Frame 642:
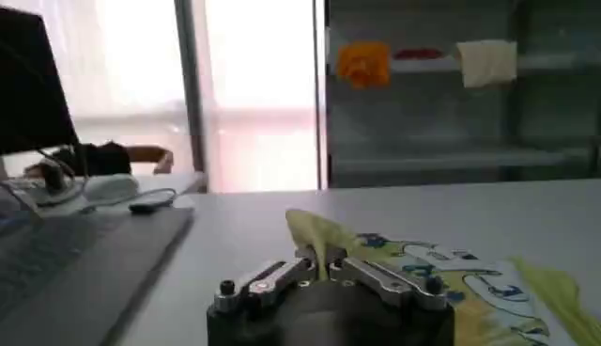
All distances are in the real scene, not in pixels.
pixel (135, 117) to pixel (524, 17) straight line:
202.0 centimeters
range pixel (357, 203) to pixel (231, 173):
135.1 centimeters
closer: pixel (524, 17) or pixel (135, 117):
Pixel (524, 17)
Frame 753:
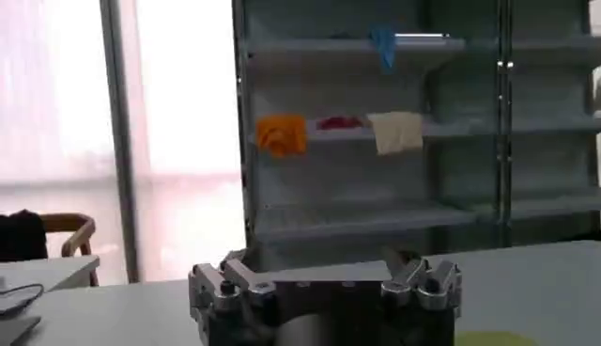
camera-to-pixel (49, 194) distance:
165.5 centimeters
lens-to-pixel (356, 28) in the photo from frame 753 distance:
159.8 centimeters
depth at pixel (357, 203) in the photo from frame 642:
55.6 centimeters
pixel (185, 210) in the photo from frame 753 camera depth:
170.3 centimeters
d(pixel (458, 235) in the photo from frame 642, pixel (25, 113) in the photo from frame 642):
93.9 centimeters
